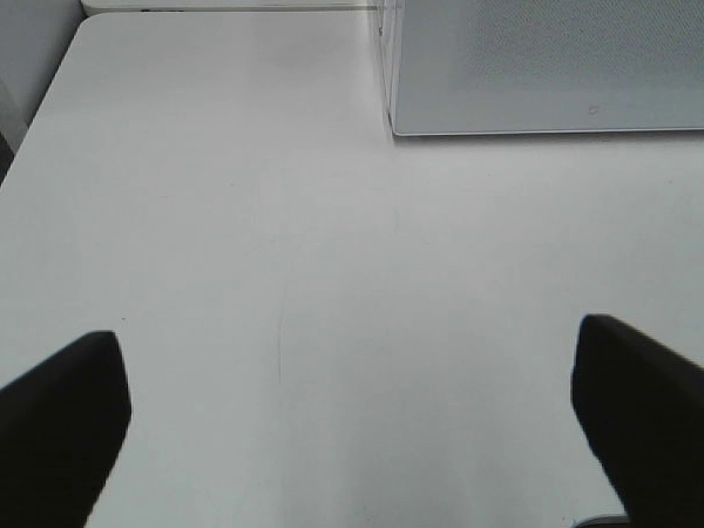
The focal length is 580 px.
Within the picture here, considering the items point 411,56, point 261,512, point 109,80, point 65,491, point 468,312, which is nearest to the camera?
point 65,491

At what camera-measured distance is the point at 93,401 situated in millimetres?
106

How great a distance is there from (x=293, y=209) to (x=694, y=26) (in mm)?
346

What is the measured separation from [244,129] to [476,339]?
300 mm

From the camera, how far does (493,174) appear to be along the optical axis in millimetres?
512

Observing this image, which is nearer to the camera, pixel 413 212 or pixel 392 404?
pixel 392 404

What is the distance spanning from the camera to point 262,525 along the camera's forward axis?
1.085ft

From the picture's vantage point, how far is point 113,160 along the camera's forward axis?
1.722ft

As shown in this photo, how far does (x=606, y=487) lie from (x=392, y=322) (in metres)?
0.165

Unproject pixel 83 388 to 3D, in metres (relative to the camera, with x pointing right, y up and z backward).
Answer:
(-0.047, -0.022, -0.103)

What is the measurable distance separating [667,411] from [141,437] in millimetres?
333

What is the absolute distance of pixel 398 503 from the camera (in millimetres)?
339

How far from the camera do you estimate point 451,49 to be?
450 millimetres

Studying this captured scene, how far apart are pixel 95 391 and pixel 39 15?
2.093 ft

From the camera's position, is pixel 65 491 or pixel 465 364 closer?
pixel 65 491

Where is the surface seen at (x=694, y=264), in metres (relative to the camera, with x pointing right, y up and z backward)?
(0.261, 0.000, -0.446)

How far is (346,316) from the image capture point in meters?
0.419

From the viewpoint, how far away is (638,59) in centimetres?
46.8

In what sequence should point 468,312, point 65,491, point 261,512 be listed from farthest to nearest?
point 468,312
point 261,512
point 65,491

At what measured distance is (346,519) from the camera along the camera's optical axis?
334mm

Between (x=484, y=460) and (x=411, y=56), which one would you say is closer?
(x=484, y=460)

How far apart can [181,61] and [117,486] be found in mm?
452

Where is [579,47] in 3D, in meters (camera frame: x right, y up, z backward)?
(0.179, 0.171, -0.456)
